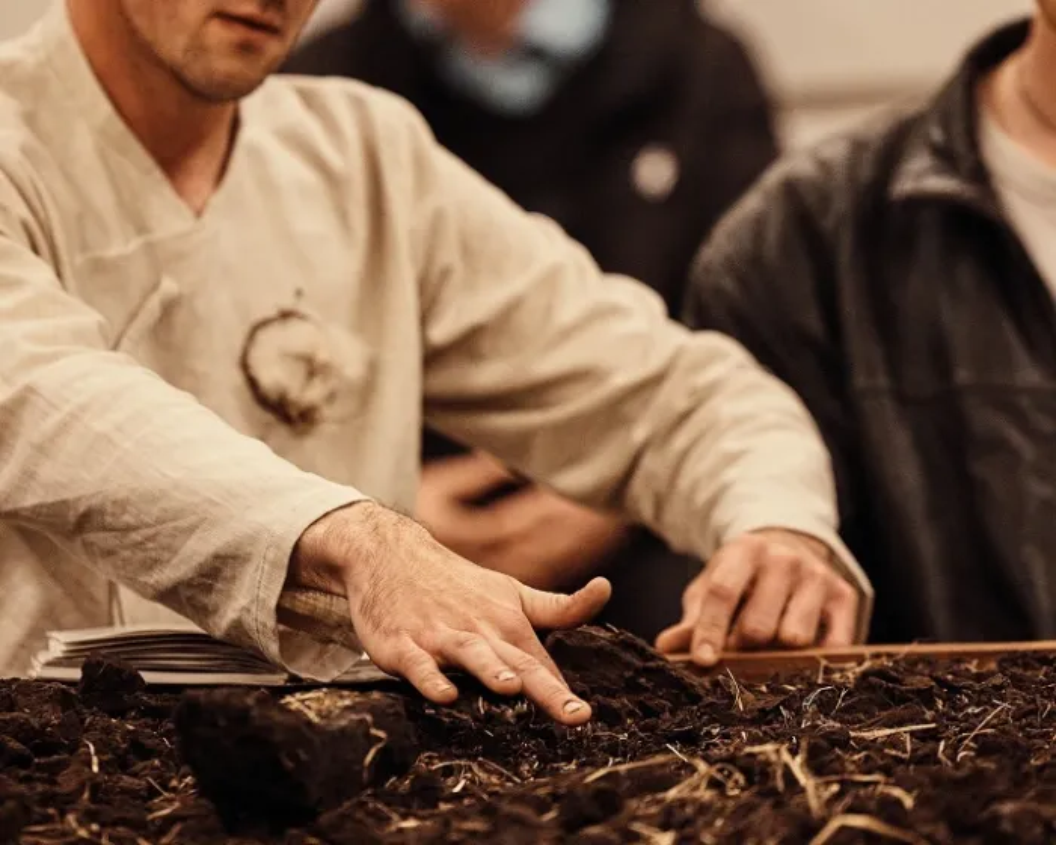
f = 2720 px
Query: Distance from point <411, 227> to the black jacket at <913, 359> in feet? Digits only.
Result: 1.3
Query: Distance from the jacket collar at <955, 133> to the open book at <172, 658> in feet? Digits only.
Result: 2.6
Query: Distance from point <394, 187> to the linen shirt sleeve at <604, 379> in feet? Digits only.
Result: 0.6
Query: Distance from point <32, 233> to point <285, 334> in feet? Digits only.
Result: 0.6
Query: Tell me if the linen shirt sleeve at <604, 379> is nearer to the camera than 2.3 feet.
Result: Nope.
